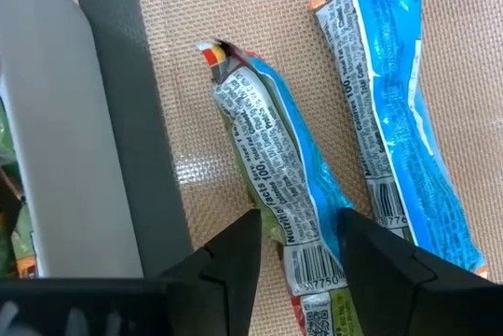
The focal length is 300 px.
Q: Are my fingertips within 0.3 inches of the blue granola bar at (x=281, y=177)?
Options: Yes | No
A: No
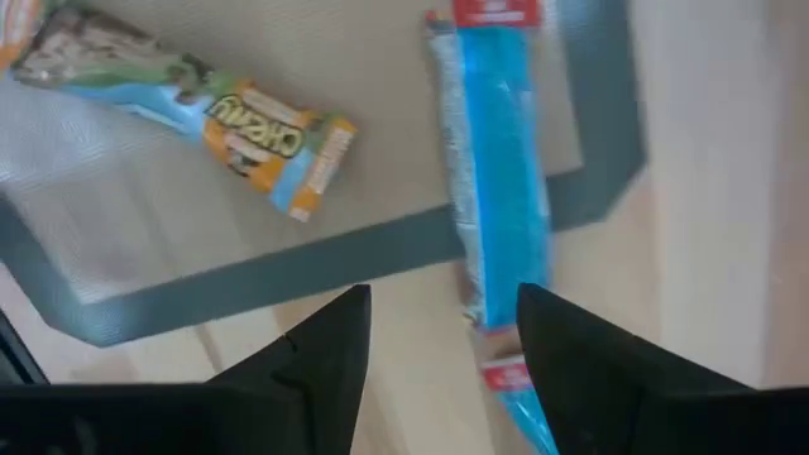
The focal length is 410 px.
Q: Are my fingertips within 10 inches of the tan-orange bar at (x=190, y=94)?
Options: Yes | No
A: Yes
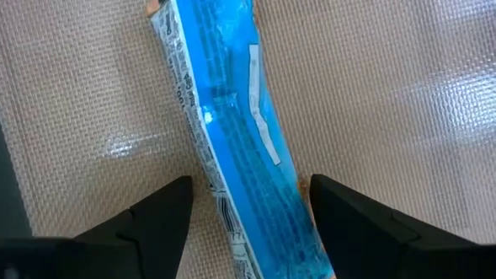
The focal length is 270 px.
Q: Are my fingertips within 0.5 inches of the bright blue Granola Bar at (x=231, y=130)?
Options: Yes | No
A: No
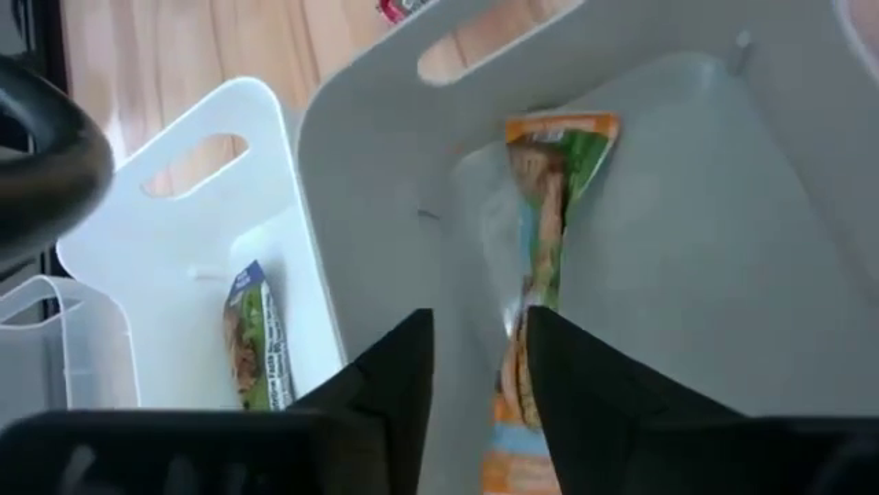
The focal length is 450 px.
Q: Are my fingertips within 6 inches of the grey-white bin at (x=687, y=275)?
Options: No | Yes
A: Yes
